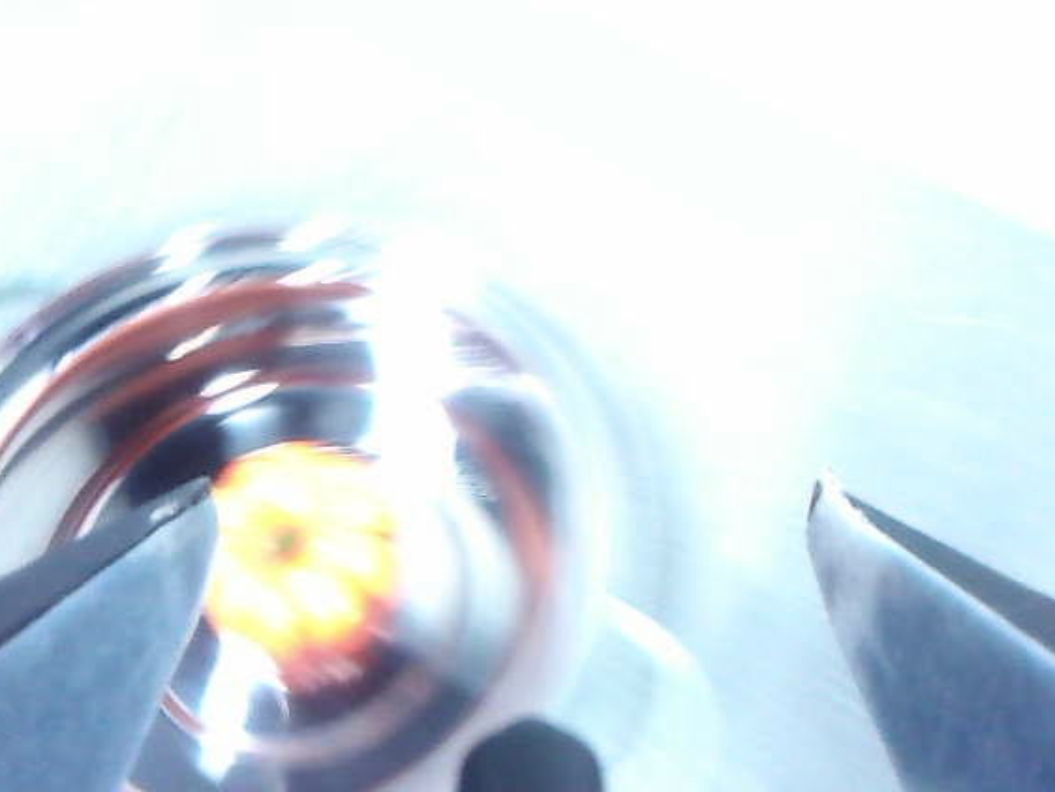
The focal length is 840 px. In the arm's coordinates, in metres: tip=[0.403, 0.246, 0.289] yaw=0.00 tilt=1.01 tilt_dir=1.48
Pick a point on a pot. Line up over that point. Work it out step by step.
Pot: pixel (14, 436)
Spot straight below the gripper: (404, 784)
Error right in the image ≈ -0.153 m
Error up in the image ≈ 0.090 m
Image right, in the arm's axes = (cos(yaw), sin(yaw)) = (cos(0.00), sin(0.00)) = (1.000, 0.000)
Image up, in the arm's axes = (-sin(yaw), cos(yaw)) = (0.000, 1.000)
Move = error right * image right + error up * image up = -0.153 * (1.000, 0.000) + 0.090 * (0.000, 1.000) = (-0.153, 0.090) m
Goal = tip + move = (0.403, 0.246) + (-0.153, 0.090) = (0.250, 0.336) m
Distance to move = sqrt((-0.153)^2 + 0.090^2) = 0.178 m
Lined up to begin with (within 0.02 m)? 0.178 >= 0.02, so no
